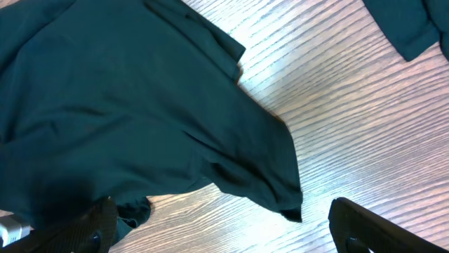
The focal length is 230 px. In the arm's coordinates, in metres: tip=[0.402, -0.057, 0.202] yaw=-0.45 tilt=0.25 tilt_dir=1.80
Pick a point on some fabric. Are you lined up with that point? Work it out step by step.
Fabric: at (131, 122)
Spot straight below the gripper: (248, 115)
Error right in the picture ≈ -0.167 m
Error up in the picture ≈ -0.017 m
Picture right, in the arm's axes = (cos(yaw), sin(yaw)) = (cos(-0.45), sin(-0.45)) = (0.900, -0.435)
Picture up, in the arm's axes = (-sin(yaw), cos(yaw)) = (0.435, 0.900)
Move = error right × picture right + error up × picture up = -0.167 × (0.900, -0.435) + (-0.017) × (0.435, 0.900) = (-0.158, 0.057) m
Target = tip + move = (0.402, -0.057) + (-0.158, 0.057) = (0.244, 0.000) m
Length of the move = √((-0.158)² + 0.057²) = 0.168 m
Lined up (within 0.02 m)? 0.168 ≥ 0.02, so no
